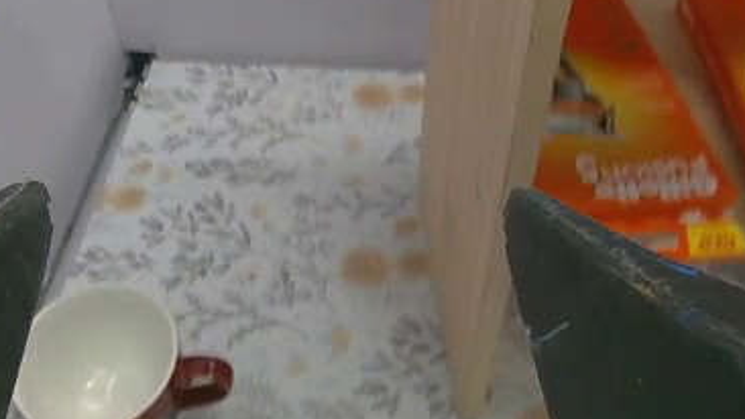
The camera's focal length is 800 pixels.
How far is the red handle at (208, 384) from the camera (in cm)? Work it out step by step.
Physical size ≈ 4.0 cm
Edge pixels: (172, 384), (233, 384)
Size in pixels = 233 - 172 = 61 px
Depth = focal length × physical size / size in pixels = 800 × 4.0 / 61 = 52.5 cm
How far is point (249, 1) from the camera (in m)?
0.798
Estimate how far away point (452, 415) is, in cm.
55.8
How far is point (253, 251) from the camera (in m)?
0.673
